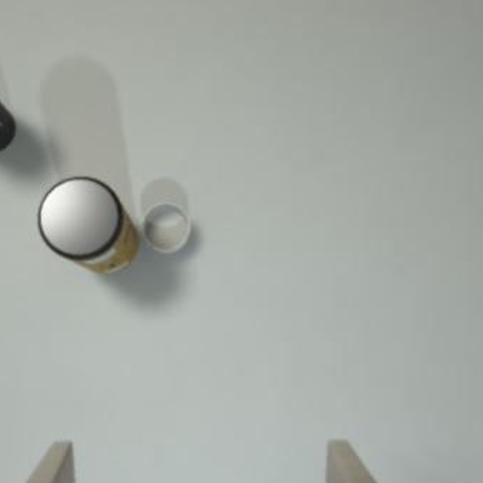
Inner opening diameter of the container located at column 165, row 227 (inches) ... 1.8
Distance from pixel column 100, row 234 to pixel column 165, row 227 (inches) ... 5.0
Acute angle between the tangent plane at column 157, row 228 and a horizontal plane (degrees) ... 0
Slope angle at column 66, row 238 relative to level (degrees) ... 0
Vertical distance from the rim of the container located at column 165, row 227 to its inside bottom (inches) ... 0.9
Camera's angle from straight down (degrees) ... 11
